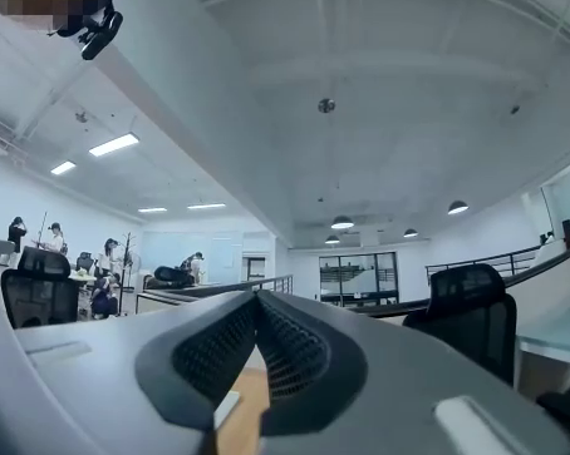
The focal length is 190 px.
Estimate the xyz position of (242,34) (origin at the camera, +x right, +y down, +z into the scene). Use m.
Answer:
(-0.411, -2.188, 1.469)

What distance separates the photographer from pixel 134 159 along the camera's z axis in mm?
3560

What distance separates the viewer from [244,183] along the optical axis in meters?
2.349

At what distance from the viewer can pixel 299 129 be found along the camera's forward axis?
3097mm

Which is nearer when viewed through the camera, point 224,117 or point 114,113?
point 224,117

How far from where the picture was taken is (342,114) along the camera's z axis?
2.779 meters

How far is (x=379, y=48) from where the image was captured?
65.45 inches

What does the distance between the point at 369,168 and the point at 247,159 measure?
318.3 centimetres

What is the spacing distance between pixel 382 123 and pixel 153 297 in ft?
12.801

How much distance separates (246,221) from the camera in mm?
5845

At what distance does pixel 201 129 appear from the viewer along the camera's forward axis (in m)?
1.341

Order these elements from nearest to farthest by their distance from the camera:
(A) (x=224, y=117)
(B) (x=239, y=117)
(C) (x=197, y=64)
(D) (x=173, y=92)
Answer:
1. (D) (x=173, y=92)
2. (C) (x=197, y=64)
3. (A) (x=224, y=117)
4. (B) (x=239, y=117)

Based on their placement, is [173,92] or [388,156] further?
[388,156]

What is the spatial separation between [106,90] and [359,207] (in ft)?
23.021

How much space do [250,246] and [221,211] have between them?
146.3 cm

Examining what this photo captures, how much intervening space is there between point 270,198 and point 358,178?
2.493m

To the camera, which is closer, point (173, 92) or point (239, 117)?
point (173, 92)

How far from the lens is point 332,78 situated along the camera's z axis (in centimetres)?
213.5

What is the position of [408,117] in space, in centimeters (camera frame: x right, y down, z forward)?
(224.7, -184.3, 275.7)

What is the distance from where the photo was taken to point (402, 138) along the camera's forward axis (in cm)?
328.8

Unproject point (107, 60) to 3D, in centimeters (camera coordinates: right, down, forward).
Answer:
(-93.1, -87.0, 50.3)

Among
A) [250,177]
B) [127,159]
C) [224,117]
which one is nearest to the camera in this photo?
[224,117]

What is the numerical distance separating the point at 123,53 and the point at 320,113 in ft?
9.283
